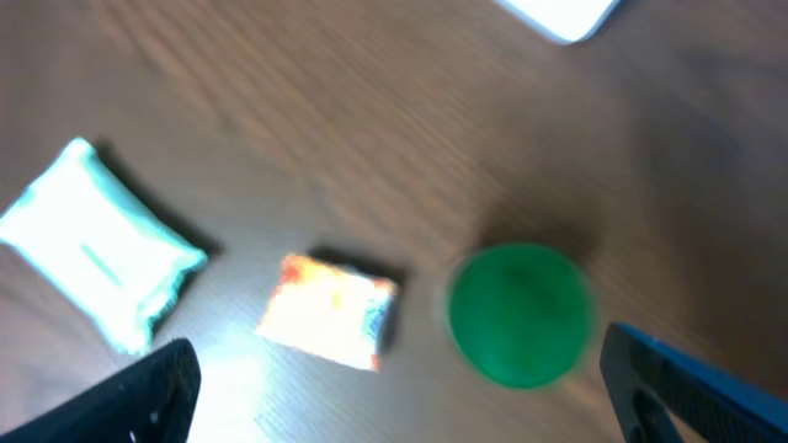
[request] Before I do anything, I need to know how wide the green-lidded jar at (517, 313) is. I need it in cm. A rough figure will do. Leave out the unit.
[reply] 7
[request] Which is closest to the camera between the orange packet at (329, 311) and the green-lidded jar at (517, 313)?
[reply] green-lidded jar
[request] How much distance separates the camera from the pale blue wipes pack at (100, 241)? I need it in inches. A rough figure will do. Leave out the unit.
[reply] 10
